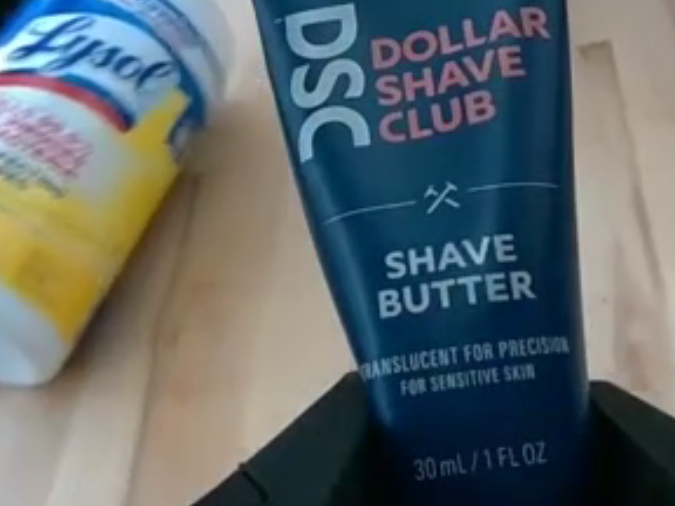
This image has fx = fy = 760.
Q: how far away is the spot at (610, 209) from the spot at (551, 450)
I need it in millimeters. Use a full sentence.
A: Taking depth into account, the spot at (551, 450) and the spot at (610, 209) are 263 millimeters apart.
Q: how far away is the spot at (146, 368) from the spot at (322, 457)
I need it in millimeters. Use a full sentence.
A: Taking depth into account, the spot at (322, 457) and the spot at (146, 368) are 295 millimeters apart.
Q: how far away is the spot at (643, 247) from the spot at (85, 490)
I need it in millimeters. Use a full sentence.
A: Taking depth into account, the spot at (85, 490) and the spot at (643, 247) are 257 millimeters apart.
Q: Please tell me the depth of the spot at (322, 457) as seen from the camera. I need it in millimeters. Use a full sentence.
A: The camera is separated from the spot at (322, 457) by 78 millimeters.
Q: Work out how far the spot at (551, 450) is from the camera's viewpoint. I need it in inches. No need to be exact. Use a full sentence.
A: The spot at (551, 450) appears at a camera distance of 3 inches.
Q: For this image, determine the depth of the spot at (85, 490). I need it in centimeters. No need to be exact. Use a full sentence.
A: The distance between the lens and the spot at (85, 490) is 33 centimeters.
